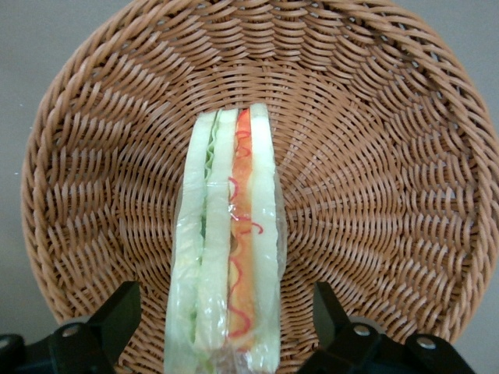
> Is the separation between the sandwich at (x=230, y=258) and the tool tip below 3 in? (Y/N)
Y
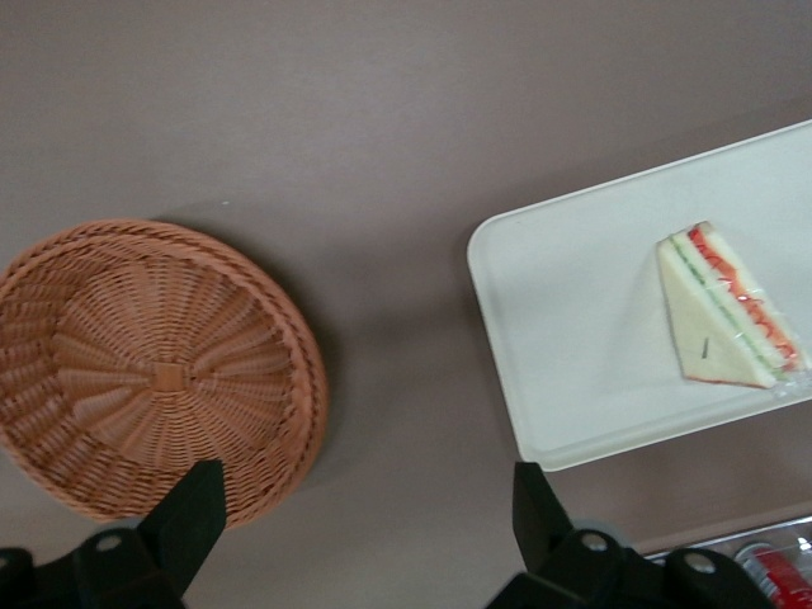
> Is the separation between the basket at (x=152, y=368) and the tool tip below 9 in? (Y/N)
N
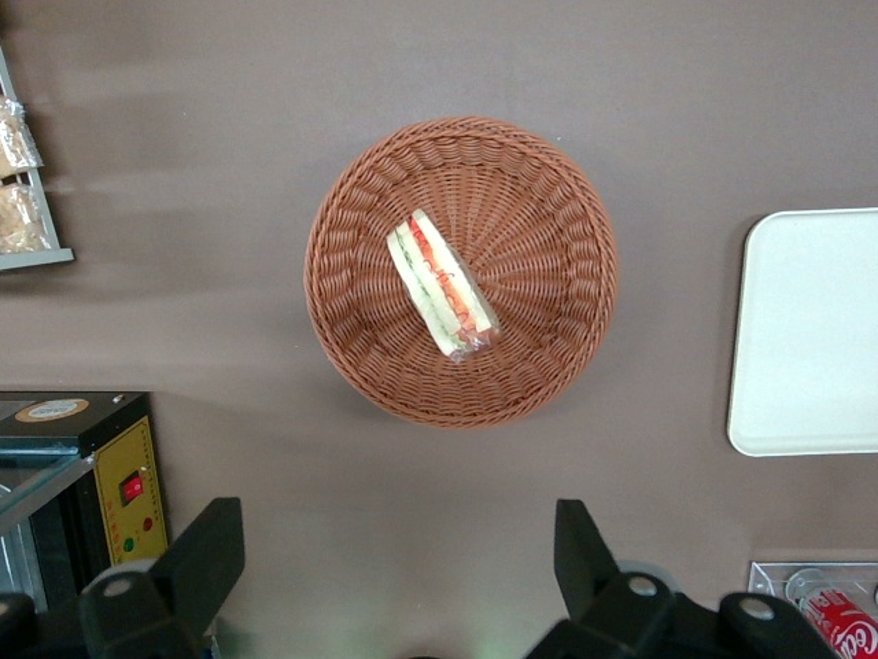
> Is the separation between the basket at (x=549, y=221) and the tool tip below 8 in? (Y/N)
N
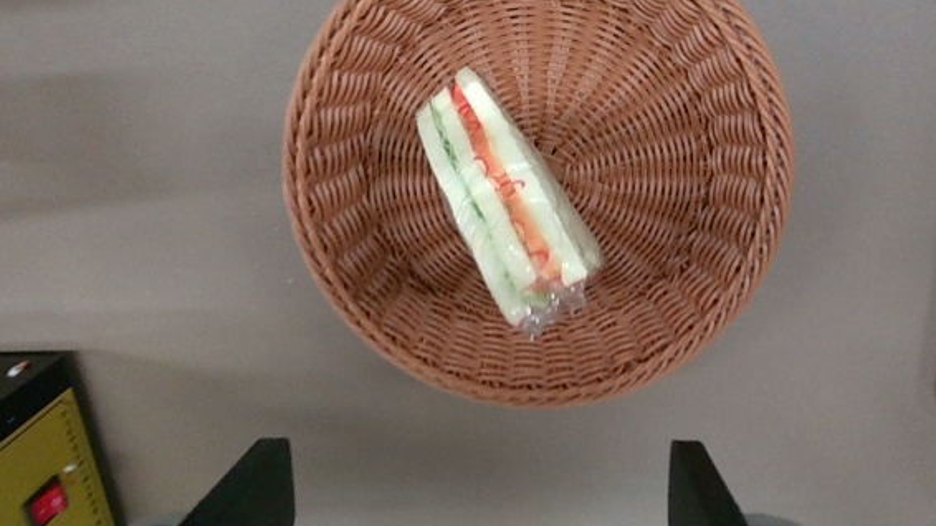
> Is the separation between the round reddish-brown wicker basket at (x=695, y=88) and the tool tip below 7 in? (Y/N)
N
